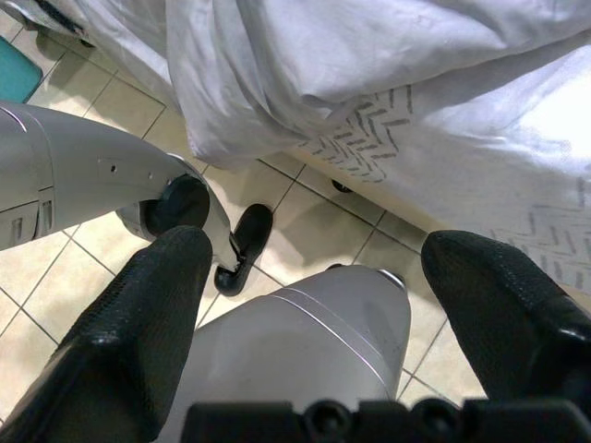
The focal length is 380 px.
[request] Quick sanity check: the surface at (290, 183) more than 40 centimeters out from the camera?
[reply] Yep.
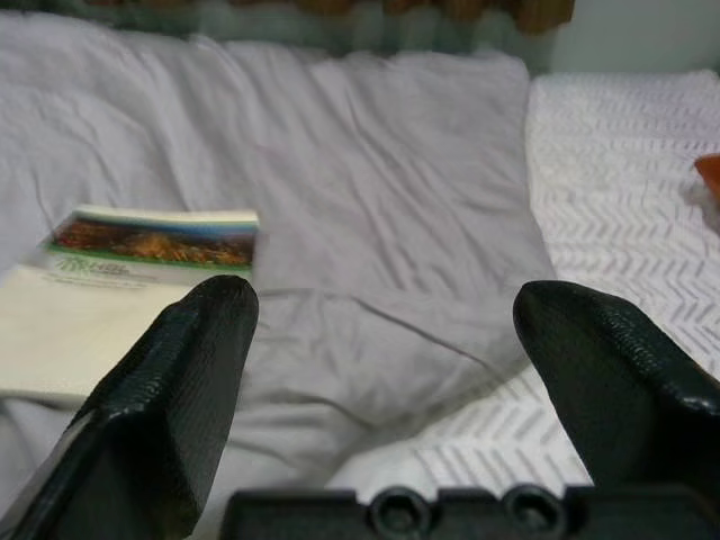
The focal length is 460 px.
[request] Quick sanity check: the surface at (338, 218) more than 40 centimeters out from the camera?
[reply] Yep.
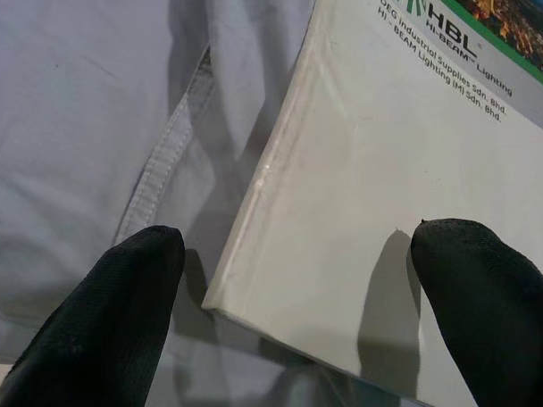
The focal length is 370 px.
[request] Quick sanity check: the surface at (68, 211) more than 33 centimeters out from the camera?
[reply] Nope.
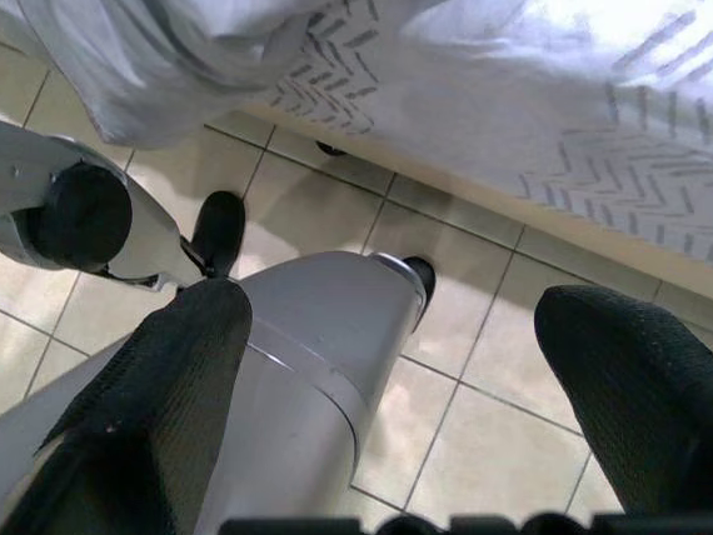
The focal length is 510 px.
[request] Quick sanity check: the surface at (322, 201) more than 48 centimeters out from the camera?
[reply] Yep.
